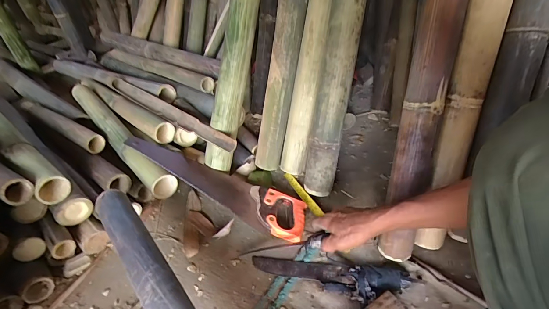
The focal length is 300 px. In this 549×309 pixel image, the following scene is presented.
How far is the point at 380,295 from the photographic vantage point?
551 mm

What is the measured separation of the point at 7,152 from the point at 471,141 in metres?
0.993

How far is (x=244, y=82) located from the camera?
2.489 feet

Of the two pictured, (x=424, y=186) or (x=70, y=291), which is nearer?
(x=424, y=186)

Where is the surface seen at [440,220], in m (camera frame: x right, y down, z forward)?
(0.248, 0.099, 0.455)

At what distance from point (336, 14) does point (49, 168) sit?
0.699 m

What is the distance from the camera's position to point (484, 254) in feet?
0.912

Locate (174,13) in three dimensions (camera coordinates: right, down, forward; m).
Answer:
(-0.452, -0.634, 1.371)

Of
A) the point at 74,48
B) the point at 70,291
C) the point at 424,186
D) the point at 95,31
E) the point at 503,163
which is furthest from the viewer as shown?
the point at 95,31

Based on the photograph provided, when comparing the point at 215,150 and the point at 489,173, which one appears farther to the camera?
the point at 215,150

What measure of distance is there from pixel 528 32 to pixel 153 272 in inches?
28.97

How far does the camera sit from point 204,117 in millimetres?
929

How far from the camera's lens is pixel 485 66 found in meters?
0.532

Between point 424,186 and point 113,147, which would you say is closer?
point 424,186

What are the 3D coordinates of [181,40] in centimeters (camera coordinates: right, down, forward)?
(-44.0, -53.7, 143.5)

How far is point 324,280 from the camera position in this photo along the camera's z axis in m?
0.602

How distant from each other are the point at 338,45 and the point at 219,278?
553 mm

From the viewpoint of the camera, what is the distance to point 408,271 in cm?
59.5

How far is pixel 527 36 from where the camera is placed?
503 millimetres

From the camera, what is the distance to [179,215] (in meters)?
0.775

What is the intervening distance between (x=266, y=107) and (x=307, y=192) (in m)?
0.238

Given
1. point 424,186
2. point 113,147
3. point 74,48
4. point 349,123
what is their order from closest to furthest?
point 424,186 < point 113,147 < point 349,123 < point 74,48

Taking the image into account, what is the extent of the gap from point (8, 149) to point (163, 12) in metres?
0.992
